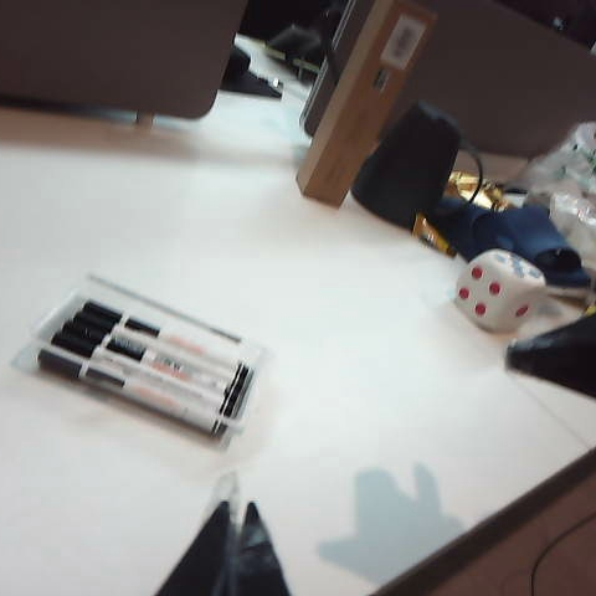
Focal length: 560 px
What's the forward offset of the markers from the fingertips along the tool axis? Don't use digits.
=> Twenty-nine centimetres.
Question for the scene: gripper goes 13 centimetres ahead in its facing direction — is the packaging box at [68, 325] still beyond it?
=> Yes.
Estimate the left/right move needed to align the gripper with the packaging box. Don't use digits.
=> Left sixteen centimetres.
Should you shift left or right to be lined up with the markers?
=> Left.
